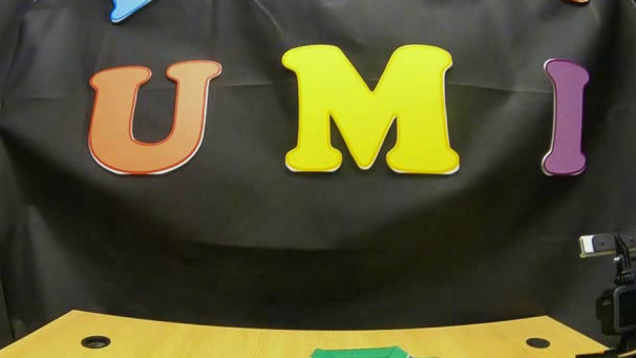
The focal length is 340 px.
point (292, 337) distance to camera ... 55.9 cm
point (94, 231) depth ... 63.6 cm
point (347, 137) observed depth ... 66.9 cm
viewer distance to point (63, 175) ... 62.3 cm
3D dist point (292, 337) to point (500, 39) ... 87.3 cm
point (500, 39) depth estimate ... 66.0 cm
direct distance point (98, 59)–point (63, 175) ... 34.1 cm
